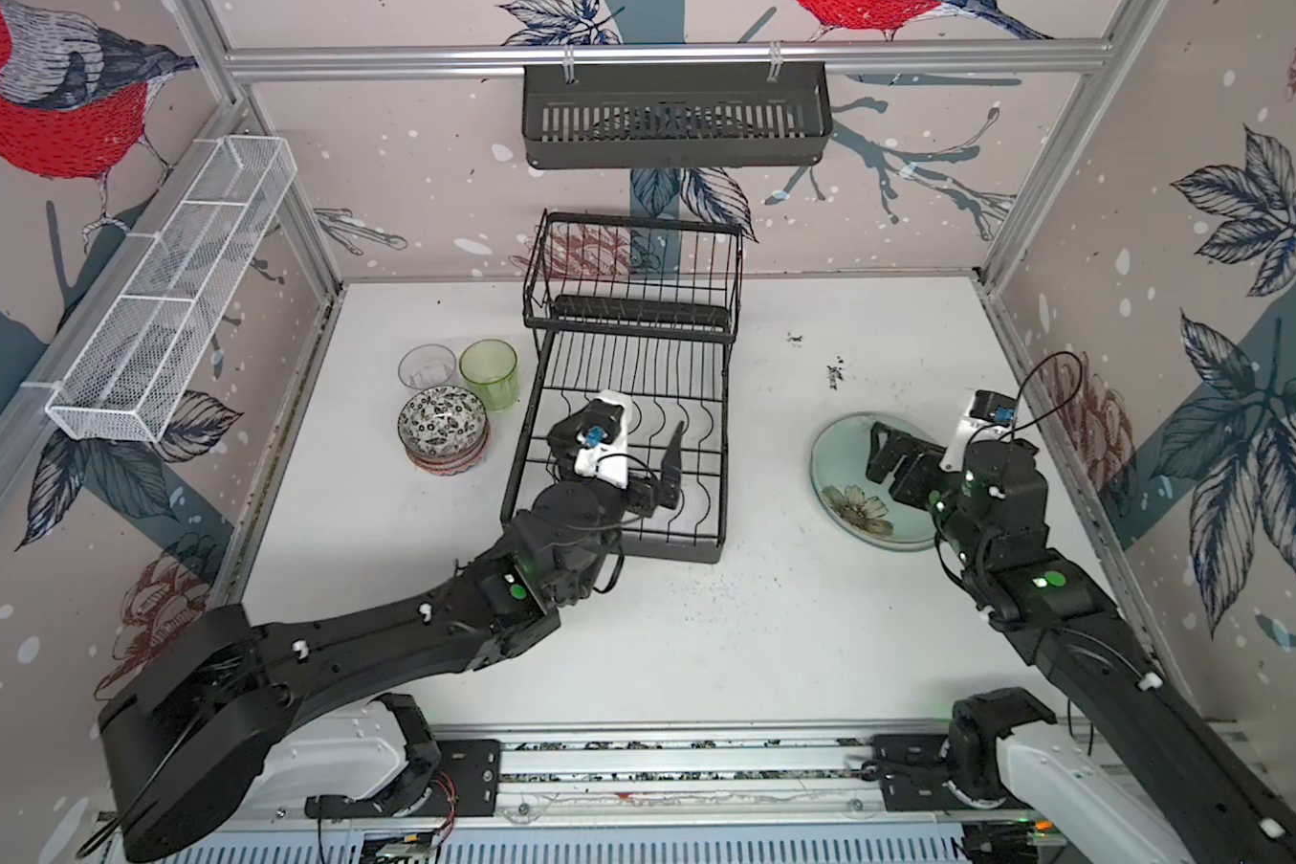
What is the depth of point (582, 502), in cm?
57.8
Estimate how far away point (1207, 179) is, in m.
0.79
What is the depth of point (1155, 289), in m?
0.88
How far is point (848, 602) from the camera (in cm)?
87.6
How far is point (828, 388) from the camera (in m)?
1.08
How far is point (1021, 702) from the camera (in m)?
0.67
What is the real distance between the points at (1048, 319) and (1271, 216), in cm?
41.2
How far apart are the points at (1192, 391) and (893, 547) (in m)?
0.39
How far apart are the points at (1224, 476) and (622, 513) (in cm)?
68.2
